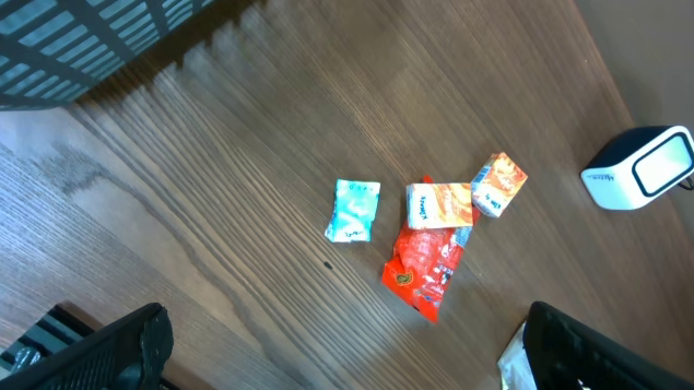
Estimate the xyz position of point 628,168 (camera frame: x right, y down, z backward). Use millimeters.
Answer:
(401, -37, -498)

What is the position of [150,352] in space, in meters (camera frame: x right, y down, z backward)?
(-0.048, 0.039, -0.086)

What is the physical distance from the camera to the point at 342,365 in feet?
1.492

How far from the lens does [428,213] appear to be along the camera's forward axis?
0.408 m

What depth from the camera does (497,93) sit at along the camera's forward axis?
486 millimetres

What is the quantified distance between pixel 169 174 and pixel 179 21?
147 mm

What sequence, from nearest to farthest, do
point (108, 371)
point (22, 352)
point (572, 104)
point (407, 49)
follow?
point (108, 371) < point (22, 352) < point (407, 49) < point (572, 104)

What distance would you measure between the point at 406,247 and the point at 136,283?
11.73 inches

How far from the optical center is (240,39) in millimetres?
372

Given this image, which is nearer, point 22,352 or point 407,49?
point 22,352

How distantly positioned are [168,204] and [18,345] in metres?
0.180

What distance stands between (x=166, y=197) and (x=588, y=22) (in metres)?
0.624

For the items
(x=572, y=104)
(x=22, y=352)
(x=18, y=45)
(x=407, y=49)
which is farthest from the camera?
(x=572, y=104)

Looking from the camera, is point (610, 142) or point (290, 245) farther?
point (610, 142)

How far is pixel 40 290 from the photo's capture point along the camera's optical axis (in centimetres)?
34.0

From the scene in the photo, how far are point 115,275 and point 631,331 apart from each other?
824 millimetres

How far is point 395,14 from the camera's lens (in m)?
0.425

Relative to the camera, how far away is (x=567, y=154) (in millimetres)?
540

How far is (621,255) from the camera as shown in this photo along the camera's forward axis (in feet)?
1.993

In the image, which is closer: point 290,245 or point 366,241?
point 290,245

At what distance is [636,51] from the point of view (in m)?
0.520

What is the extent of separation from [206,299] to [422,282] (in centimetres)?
25.3

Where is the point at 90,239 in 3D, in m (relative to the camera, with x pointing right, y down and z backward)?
(-0.254, 0.044, -0.348)
